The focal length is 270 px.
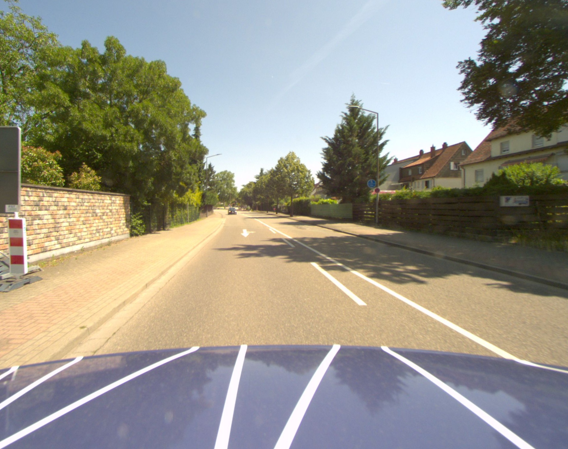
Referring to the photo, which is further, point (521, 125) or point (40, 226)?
point (521, 125)

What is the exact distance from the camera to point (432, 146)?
50347 mm

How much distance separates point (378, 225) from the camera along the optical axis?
2097cm

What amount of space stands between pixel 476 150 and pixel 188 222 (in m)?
37.5

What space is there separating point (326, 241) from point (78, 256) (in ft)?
32.5

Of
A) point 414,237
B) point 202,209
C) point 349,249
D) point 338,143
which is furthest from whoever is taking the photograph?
point 202,209

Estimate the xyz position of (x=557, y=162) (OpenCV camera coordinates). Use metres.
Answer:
(24.26, -5.71, 28.56)

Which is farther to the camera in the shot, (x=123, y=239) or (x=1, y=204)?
(x=123, y=239)

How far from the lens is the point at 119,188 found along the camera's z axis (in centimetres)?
1225

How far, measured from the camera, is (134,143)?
1089 centimetres

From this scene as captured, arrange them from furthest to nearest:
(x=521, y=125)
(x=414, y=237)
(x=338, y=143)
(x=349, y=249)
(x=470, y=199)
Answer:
(x=338, y=143) → (x=414, y=237) → (x=470, y=199) → (x=521, y=125) → (x=349, y=249)

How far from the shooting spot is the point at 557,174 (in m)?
26.9

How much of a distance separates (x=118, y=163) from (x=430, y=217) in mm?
16615

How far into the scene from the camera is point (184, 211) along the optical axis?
22.8 metres

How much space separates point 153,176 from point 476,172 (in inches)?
1507

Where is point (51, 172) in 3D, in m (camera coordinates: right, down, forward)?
(-7.23, -1.60, 7.44)

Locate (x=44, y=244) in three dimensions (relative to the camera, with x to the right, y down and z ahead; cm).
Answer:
(-653, 55, 660)

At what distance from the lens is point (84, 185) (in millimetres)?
9788

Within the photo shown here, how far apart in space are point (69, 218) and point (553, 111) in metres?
18.7

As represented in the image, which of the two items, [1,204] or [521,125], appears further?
[521,125]

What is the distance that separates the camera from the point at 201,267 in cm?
750

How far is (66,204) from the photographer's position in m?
7.49

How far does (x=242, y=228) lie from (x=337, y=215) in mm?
12582
